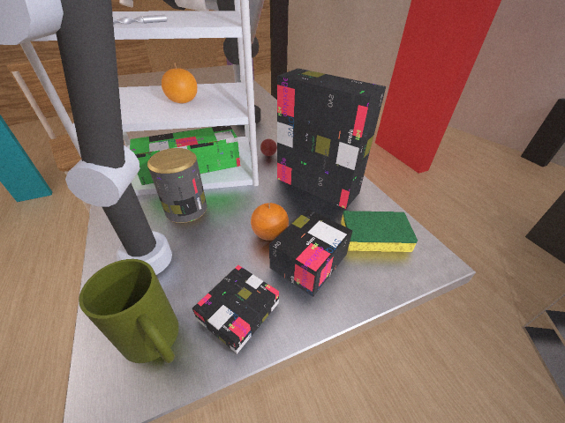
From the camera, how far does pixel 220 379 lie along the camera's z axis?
0.299 metres

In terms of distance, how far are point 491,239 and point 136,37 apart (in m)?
2.011

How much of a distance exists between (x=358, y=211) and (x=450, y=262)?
157mm

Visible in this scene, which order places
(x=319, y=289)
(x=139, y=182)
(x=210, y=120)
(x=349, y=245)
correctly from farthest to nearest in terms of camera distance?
(x=139, y=182), (x=210, y=120), (x=349, y=245), (x=319, y=289)

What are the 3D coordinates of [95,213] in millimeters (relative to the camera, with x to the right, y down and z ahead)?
(-336, 4, 497)

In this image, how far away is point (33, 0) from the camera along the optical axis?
0.172 meters

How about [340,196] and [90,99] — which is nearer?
[90,99]

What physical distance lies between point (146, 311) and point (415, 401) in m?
1.182

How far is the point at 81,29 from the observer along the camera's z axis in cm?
20.6

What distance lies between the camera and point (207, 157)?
55.6 cm

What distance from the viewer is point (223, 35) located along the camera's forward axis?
1.285 ft

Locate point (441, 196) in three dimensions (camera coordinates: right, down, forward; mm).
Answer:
(1151, -105, 1993)

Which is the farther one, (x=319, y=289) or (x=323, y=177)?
(x=323, y=177)

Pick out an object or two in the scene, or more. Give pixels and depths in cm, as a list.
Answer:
- box (309,250): 36.6 cm
- mug (124,326): 25.7 cm
- sponge (379,231): 43.4 cm

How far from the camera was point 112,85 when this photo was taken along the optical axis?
0.804ft

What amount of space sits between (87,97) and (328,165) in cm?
35.1

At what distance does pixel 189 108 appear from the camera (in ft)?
1.638

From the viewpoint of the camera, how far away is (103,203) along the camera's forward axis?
0.305 metres
